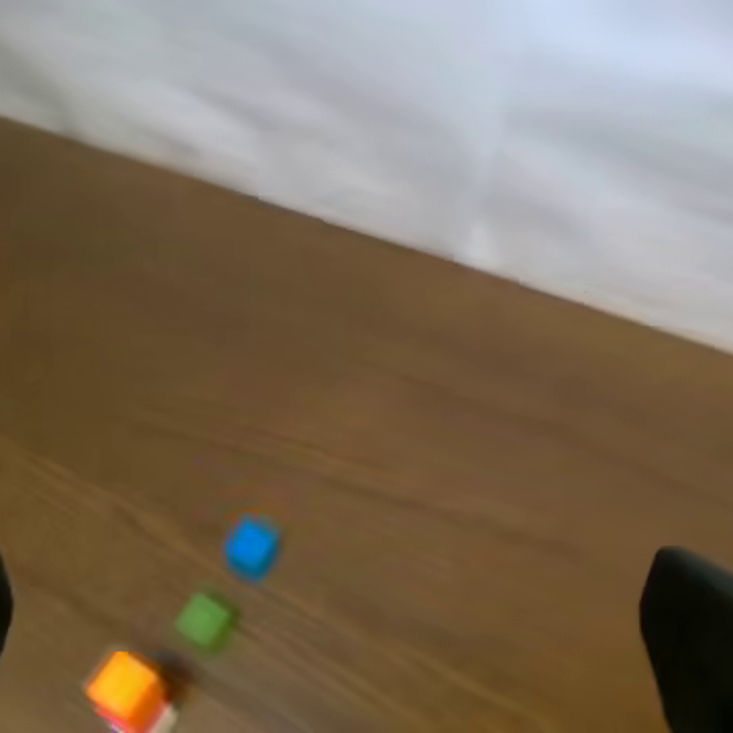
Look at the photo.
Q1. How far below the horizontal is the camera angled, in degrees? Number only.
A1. 50

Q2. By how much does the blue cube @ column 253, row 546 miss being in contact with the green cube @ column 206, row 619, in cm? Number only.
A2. 2.0

